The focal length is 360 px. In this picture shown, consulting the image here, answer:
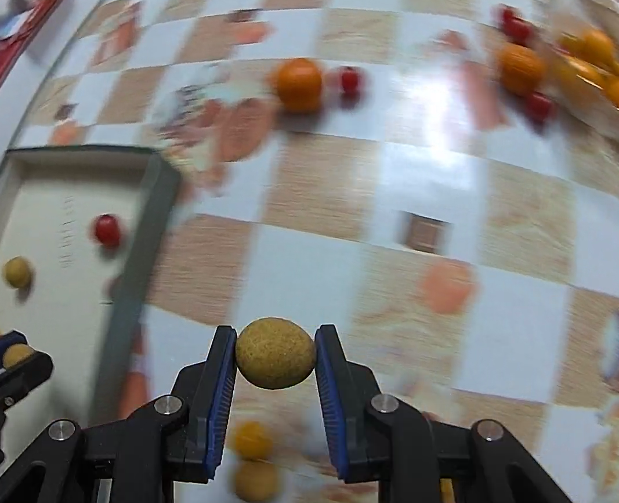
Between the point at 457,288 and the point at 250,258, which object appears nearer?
the point at 457,288

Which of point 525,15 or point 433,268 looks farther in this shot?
point 525,15

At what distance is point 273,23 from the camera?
0.838 ft

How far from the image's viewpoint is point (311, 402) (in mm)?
176

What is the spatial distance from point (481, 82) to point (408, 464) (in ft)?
0.774

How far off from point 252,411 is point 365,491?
0.077 m

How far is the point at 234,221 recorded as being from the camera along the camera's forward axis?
21.2 centimetres

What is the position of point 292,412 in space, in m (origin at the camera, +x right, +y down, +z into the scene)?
(-0.008, 0.085, 0.176)

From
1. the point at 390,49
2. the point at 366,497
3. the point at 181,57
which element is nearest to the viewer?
the point at 366,497

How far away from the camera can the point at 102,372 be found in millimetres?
172

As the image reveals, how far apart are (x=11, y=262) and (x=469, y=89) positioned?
36.2 centimetres

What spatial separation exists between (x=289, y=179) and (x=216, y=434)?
16.6 cm

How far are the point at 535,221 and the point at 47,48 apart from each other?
182.4 centimetres

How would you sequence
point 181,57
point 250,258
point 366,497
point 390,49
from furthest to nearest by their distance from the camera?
point 181,57
point 390,49
point 250,258
point 366,497

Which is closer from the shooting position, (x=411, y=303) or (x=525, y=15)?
(x=411, y=303)

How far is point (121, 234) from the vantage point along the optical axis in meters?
0.214

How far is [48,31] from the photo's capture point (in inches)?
41.42

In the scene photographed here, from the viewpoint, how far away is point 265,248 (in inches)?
8.01

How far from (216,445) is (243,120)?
0.214m

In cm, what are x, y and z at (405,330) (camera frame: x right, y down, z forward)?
(5.0, 4.0, 17.7)

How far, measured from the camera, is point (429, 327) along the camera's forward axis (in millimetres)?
175

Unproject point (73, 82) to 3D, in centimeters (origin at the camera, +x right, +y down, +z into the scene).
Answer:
(-25.0, -18.5, 29.1)

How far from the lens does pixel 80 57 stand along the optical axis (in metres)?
0.302
